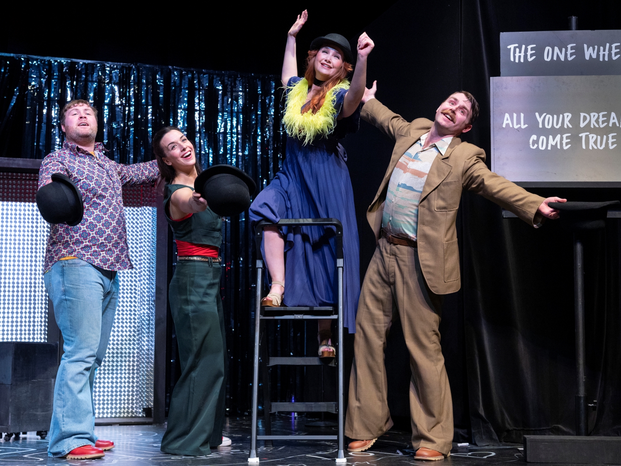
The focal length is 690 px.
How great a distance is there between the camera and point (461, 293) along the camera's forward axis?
3.79 meters

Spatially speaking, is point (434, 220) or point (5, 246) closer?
point (434, 220)

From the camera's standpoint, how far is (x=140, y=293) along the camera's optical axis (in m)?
4.71

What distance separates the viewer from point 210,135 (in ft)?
16.5

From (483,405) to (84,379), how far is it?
202cm

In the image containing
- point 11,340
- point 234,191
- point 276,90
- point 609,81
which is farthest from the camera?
point 276,90

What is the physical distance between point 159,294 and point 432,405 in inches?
85.6

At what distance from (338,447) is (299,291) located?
0.73 meters

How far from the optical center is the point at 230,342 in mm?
4918

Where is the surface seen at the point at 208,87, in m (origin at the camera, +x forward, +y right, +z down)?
(5.06, -0.74, -1.06)

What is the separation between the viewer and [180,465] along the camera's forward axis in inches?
113

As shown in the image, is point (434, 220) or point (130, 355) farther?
point (130, 355)

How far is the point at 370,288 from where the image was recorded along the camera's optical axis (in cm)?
338

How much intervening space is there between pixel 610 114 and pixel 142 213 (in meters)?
3.02

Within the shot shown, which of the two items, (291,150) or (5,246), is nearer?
(291,150)

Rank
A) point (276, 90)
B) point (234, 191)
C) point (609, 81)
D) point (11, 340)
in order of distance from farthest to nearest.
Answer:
point (276, 90) → point (11, 340) → point (609, 81) → point (234, 191)

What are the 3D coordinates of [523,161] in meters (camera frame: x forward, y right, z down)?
(3.35, 1.03, -0.35)

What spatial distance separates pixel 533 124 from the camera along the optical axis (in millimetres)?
3360

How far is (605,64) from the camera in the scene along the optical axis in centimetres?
338

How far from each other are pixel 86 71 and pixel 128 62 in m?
0.29

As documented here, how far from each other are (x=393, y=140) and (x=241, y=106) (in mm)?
1805

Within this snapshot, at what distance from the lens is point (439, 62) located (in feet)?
13.1

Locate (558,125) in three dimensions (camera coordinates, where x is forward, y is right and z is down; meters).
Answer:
(3.35, 1.20, -0.52)
